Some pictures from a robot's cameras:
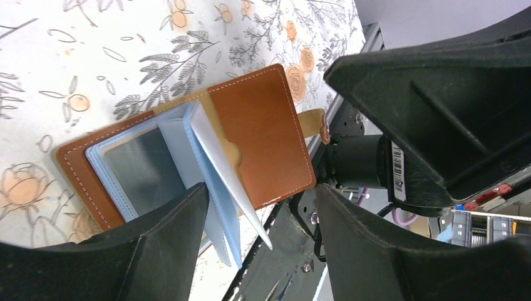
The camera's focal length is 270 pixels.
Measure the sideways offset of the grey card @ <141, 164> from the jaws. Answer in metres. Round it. left 0.07
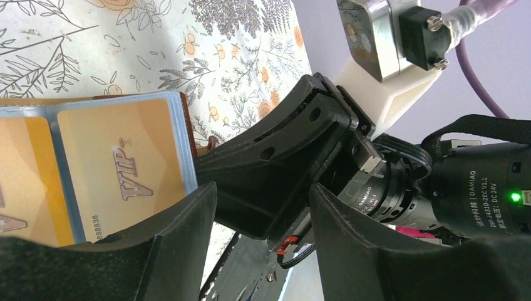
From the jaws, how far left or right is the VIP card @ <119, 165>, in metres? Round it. left 0.08
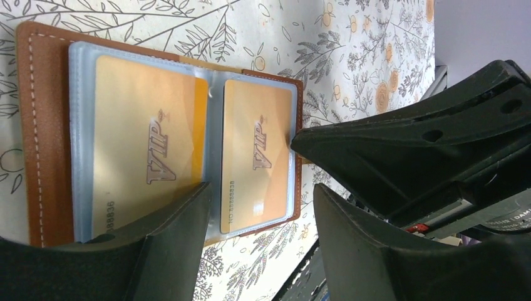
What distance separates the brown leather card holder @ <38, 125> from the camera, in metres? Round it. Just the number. 0.10
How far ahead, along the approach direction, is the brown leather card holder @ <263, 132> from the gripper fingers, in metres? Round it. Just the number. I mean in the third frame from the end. 0.06
